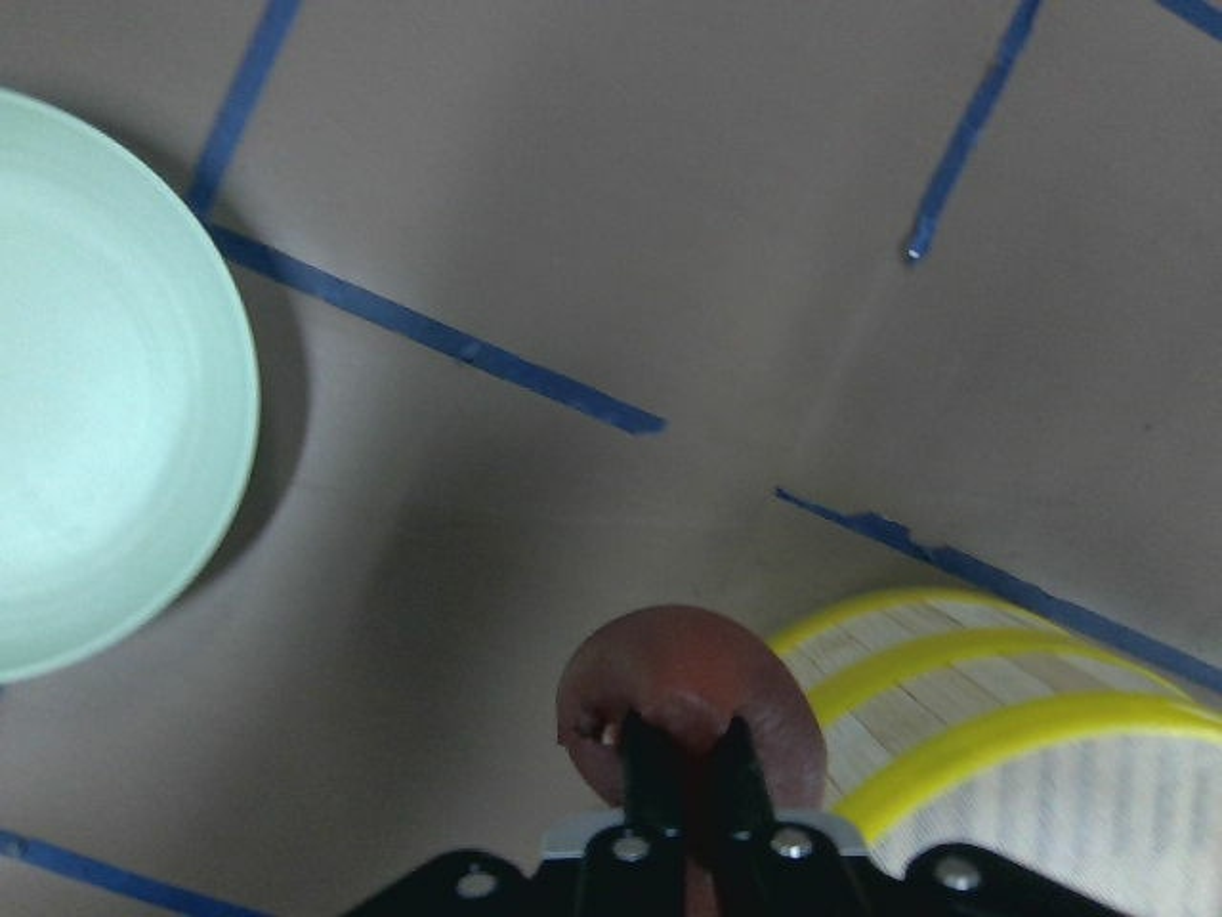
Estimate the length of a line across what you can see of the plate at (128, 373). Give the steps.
True size: about 15.8 cm
Edges: (128, 153), (128, 633)
Apparent size = 633 - 153 = 480 px
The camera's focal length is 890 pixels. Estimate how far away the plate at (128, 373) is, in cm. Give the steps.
Distance from the camera = focal length * true size / apparent size = 890 * 15.8 / 480 = 29.3 cm
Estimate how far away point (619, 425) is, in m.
0.331
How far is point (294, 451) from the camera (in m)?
0.316
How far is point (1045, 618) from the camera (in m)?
0.361
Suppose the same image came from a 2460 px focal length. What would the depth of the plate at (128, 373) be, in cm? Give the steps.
Distance from the camera = focal length * true size / apparent size = 2460 * 15.8 / 480 = 81.0 cm
